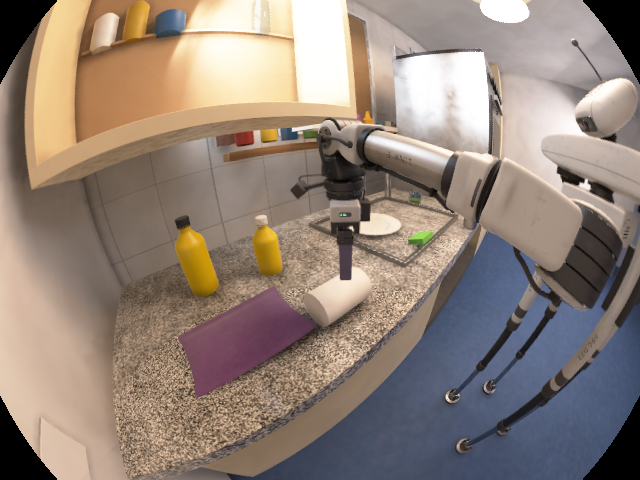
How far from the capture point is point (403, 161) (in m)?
0.214

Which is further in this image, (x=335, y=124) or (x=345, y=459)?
(x=345, y=459)

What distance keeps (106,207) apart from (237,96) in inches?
31.16

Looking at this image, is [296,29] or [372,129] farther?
[296,29]

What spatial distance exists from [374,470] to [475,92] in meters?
2.006

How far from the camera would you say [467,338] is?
1.210 m

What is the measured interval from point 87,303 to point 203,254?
0.526m

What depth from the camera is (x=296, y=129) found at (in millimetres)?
934

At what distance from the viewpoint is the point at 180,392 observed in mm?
264

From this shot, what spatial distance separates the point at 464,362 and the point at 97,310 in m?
1.957

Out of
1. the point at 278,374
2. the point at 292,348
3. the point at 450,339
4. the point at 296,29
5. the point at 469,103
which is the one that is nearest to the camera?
the point at 278,374

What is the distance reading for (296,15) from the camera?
0.521 metres

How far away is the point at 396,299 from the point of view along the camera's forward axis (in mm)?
478

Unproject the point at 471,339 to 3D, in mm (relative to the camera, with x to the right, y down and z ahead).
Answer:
(1124, 738, 1191)

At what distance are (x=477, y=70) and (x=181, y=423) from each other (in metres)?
1.699

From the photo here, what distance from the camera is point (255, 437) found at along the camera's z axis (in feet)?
0.749

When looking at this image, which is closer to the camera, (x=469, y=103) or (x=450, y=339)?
(x=469, y=103)

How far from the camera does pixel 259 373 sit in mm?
324

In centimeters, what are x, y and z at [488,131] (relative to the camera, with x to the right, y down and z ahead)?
(90.7, -58.4, 79.6)

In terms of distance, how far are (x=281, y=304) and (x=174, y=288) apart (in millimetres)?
378

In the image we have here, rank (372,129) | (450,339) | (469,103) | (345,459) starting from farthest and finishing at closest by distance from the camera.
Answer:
(450,339), (469,103), (345,459), (372,129)

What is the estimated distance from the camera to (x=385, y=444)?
27.49 inches

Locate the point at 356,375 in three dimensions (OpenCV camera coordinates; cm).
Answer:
(13.2, 48.8, 65.9)
